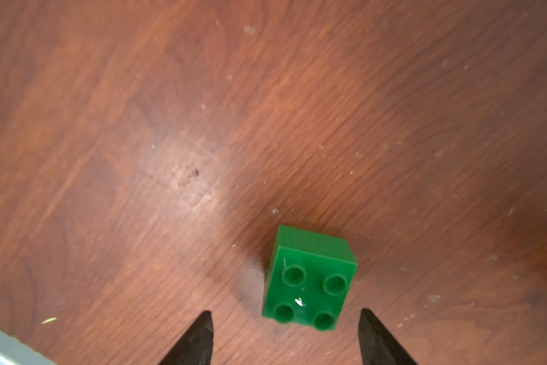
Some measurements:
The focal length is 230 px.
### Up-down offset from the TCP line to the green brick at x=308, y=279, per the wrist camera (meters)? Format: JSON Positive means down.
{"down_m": -0.019}

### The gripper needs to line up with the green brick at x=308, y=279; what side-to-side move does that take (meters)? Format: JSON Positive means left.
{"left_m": -0.007}

